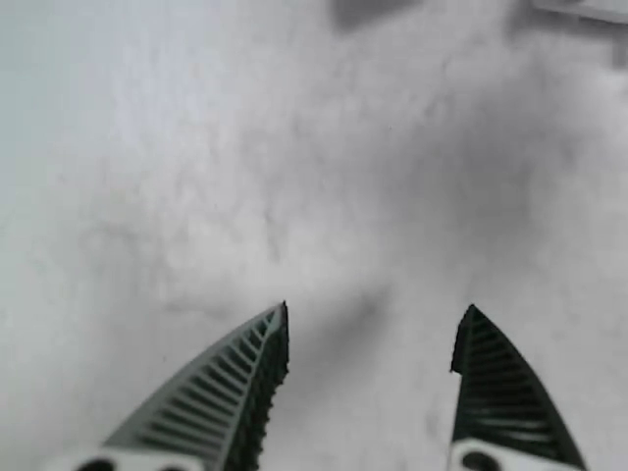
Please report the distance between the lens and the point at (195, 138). 6.7 in.
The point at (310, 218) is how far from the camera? 6.2 in.
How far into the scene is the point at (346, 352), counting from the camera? 5.8 in.
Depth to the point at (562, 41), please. 5.8 in.
